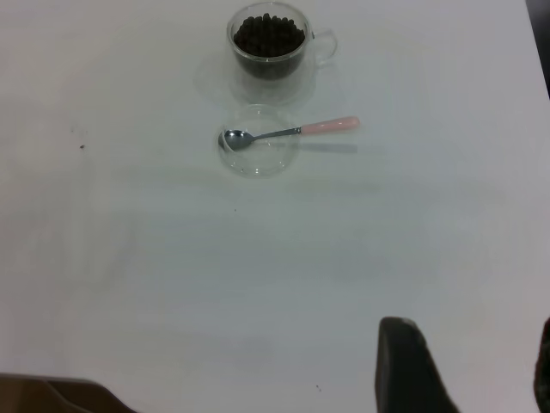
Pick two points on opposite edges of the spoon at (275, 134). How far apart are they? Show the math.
True span ~ 14.9 cm
Edges: (218, 141), (356, 126)
Span in the image = sqrt((356 - 218)**2 + (141 - 126)**2) = 139 px
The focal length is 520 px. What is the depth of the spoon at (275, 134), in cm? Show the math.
Depth = focal length * true span / span in the image = 520 * 14.9 / 139 = 55.7 cm
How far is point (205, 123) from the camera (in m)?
0.579
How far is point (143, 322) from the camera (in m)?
0.474
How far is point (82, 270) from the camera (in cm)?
49.9
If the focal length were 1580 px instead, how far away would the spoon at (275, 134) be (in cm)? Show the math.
Depth = focal length * true span / span in the image = 1580 * 14.9 / 139 = 169.4 cm
